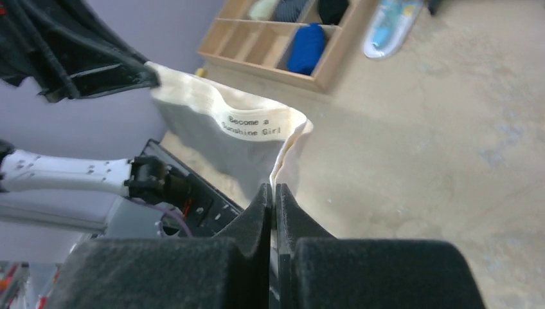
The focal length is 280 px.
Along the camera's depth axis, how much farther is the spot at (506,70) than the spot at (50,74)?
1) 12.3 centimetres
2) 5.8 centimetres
1
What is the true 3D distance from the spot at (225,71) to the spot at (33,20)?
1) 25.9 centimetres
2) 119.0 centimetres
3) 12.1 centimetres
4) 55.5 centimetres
4
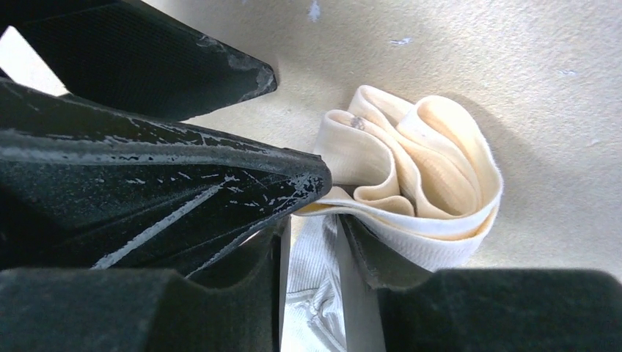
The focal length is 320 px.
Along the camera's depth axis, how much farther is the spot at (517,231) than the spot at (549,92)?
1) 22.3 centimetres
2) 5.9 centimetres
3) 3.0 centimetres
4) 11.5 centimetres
3
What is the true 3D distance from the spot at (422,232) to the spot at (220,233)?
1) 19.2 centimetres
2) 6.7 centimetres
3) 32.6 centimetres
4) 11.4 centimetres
2
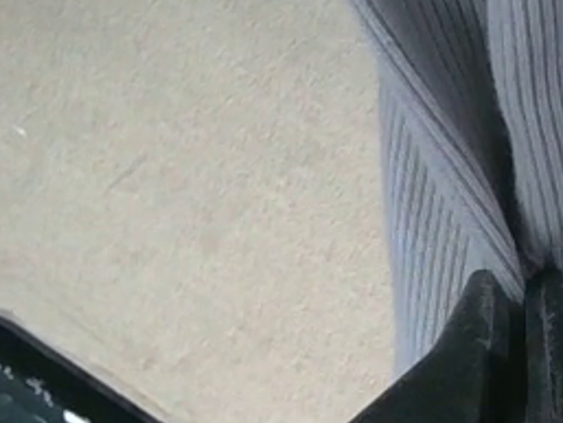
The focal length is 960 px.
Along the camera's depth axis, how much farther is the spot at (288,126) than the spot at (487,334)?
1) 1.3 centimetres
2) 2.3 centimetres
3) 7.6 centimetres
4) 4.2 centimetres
3
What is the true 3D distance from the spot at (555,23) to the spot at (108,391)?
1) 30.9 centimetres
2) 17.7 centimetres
2
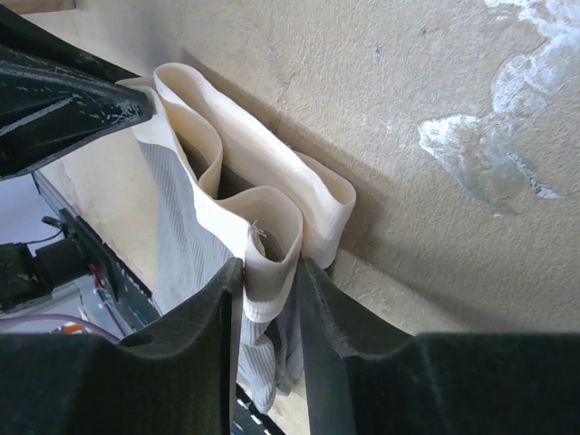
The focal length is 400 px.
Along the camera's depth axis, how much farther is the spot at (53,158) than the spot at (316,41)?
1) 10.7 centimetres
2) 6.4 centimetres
2
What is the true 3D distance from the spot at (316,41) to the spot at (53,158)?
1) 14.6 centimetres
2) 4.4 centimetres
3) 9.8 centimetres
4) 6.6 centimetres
1
